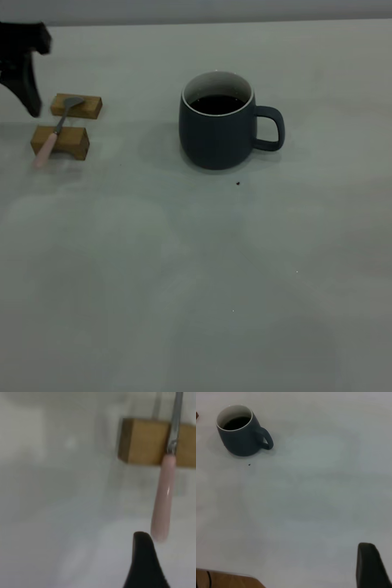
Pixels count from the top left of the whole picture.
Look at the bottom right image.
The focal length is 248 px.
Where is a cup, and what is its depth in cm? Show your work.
Location: (239, 433)
Endpoints: (223, 444), (258, 422)
Size in the image = sqrt((258 - 223)^2 + (444 - 422)^2) = 41 px
Real size: about 8.3 cm
Depth = focal length * real size / size in the image = 248 * 8.3 / 41 = 50.2 cm
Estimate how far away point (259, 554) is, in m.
0.43
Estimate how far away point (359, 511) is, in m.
0.46
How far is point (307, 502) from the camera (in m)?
0.47
